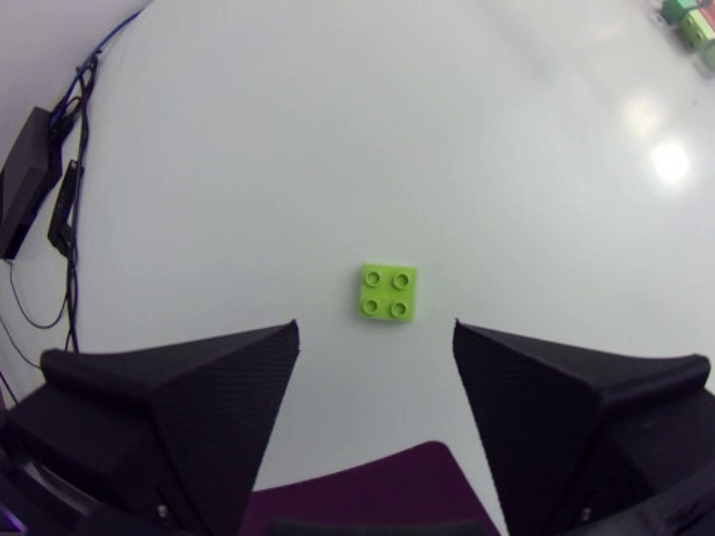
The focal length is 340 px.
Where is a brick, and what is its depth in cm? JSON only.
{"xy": [388, 292], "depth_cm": 20.2}
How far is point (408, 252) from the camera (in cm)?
21.0
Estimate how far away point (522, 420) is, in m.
0.061
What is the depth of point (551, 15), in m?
0.202
